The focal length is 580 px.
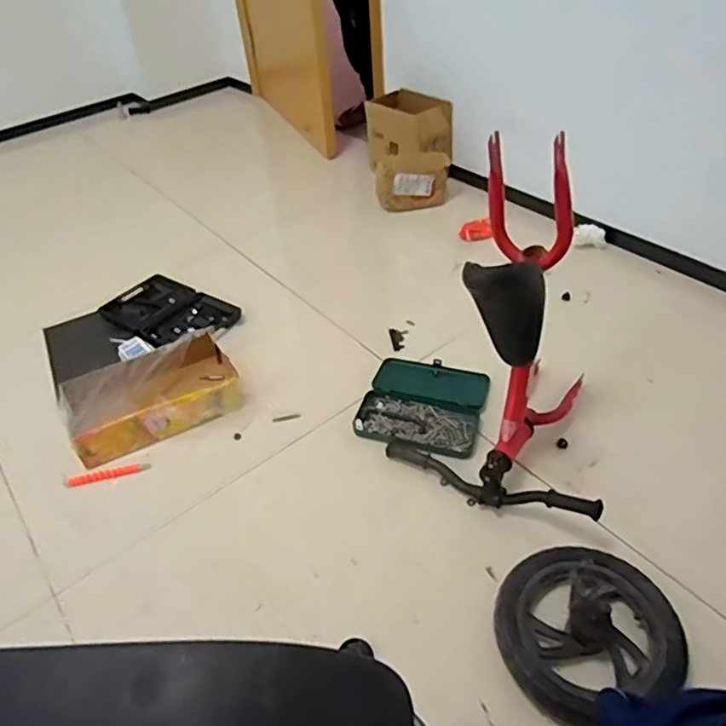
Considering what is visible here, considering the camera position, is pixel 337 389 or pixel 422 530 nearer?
pixel 422 530

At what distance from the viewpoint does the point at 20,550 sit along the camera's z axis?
1079 millimetres

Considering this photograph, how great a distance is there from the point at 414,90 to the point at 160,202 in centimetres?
96.8

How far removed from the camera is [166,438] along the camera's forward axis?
1.236 m

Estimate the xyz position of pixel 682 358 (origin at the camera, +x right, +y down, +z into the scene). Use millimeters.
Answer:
(713, -10, 1292)

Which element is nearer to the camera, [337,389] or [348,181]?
[337,389]

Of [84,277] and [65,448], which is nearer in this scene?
[65,448]

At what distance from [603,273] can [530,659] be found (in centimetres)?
102.5

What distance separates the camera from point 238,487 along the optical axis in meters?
1.153

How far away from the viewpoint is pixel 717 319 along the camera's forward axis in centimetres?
135.8

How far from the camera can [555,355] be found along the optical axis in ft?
4.246

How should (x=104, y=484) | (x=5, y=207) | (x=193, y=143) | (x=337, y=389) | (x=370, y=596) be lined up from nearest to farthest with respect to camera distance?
(x=370, y=596)
(x=104, y=484)
(x=337, y=389)
(x=5, y=207)
(x=193, y=143)

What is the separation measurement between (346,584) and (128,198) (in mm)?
1719

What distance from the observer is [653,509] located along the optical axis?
1.115 m

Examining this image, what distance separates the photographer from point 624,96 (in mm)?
1465

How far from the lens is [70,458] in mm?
1228

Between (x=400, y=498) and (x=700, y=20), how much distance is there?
1181 mm

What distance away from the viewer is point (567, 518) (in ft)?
3.325

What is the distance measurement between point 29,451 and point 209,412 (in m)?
0.400

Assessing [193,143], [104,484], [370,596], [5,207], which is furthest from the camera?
[193,143]

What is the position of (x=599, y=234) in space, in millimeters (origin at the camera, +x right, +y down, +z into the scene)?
(665, -361, 1632)

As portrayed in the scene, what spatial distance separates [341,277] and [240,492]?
0.735 metres

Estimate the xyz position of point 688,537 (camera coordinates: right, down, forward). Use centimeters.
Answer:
(60.6, 32.5, 108.1)
